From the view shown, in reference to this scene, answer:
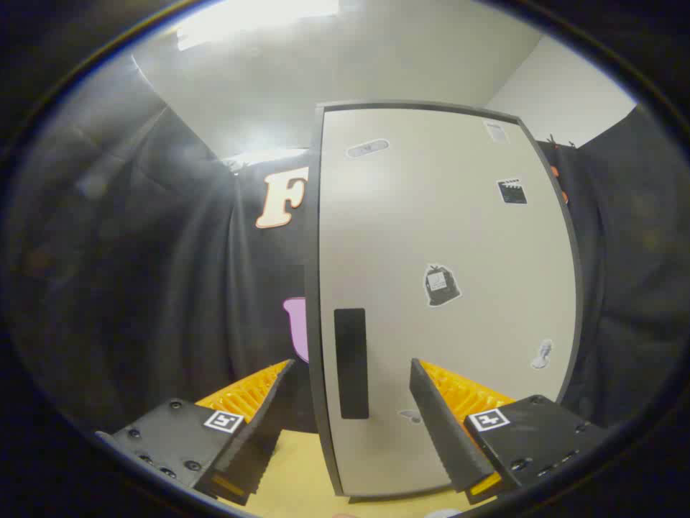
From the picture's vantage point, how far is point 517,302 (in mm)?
207

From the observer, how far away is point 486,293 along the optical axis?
0.215 meters

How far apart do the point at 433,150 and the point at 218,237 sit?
0.911m

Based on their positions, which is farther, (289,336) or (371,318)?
(289,336)

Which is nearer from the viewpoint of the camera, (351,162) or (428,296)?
(428,296)

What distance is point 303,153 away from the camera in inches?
42.82

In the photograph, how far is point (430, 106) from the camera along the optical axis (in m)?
0.293

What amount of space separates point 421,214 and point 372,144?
13.2cm

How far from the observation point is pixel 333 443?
188 mm

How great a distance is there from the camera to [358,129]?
0.290 m

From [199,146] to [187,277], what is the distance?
0.632m

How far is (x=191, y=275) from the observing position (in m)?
0.725

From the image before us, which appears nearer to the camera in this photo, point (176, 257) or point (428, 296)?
point (428, 296)

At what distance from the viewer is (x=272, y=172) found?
107.4 centimetres

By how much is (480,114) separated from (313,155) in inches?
11.75

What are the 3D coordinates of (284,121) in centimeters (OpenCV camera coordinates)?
(-59.6, -148.8, 181.3)

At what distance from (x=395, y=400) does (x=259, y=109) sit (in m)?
2.374

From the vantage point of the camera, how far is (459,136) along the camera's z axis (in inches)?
10.65

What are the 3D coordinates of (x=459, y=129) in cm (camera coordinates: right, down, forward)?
(16.7, -22.9, 27.4)

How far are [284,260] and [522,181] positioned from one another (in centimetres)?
83.5

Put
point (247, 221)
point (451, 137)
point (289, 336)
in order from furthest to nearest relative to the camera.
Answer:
point (247, 221)
point (289, 336)
point (451, 137)

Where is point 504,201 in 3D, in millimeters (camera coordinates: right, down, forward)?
(197, -86, 239)

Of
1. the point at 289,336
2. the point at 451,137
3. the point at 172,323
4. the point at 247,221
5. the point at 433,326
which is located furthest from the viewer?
the point at 247,221
